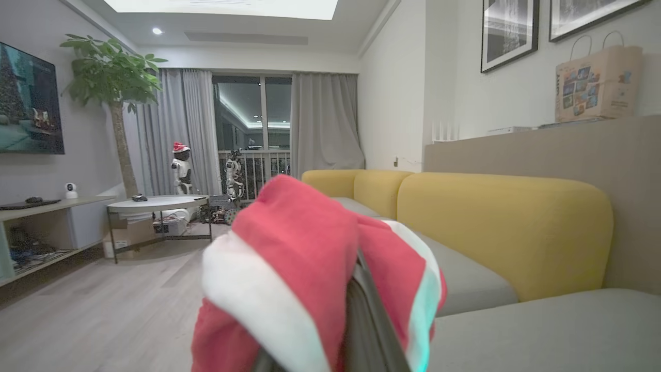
Of point [182, 347] and point [537, 260], the more remote from the camera is point [182, 347].
Between point [286, 27] and point [415, 176], the object deeper in the scene is point [286, 27].
Point [182, 347] and point [415, 176] sit about 1.5 metres from each other.
Point [407, 33] lies at roughly 2.3 metres from the camera.
The photo places point [97, 73] at a depth of 2.3 metres.
The straight-line distance between point [97, 73] and point [597, 261] is 3.5 metres.
Relative to the camera, point [597, 261] sits at a depth of 0.8 metres.
